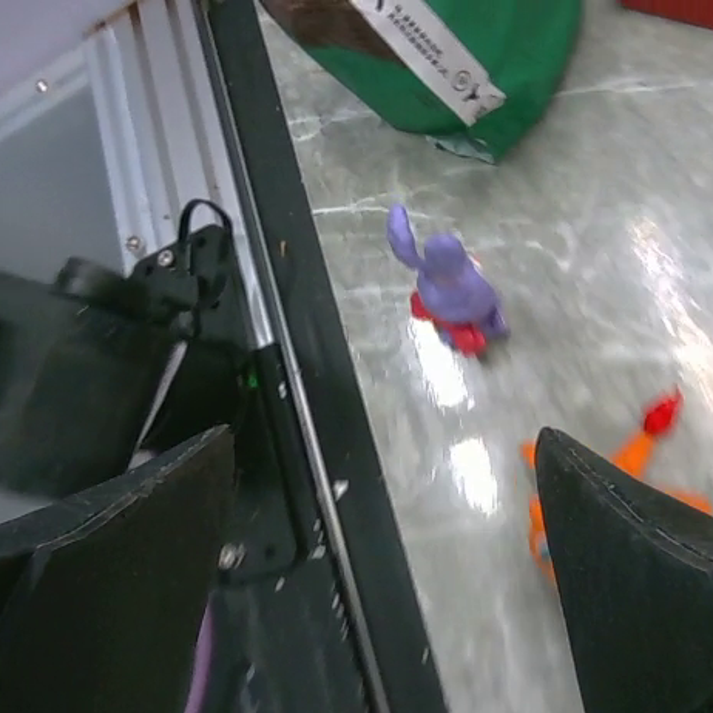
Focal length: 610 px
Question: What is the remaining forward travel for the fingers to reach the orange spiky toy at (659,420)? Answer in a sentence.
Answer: Along the tool axis, the orange spiky toy at (659,420) sits beyond the tool tip by 0.063 m.

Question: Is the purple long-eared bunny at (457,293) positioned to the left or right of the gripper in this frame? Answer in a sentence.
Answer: To center on the purple long-eared bunny at (457,293), the arm must translate right.

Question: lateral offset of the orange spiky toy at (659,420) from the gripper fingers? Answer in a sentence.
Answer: To be in line with the orange spiky toy at (659,420), the fingertips should slide 0.110 m right.

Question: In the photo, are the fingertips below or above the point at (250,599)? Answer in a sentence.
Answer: In the photo, the fingertips are above the point at (250,599).

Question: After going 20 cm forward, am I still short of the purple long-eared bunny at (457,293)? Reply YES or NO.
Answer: NO

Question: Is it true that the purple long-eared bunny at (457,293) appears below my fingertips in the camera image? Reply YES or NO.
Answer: NO.

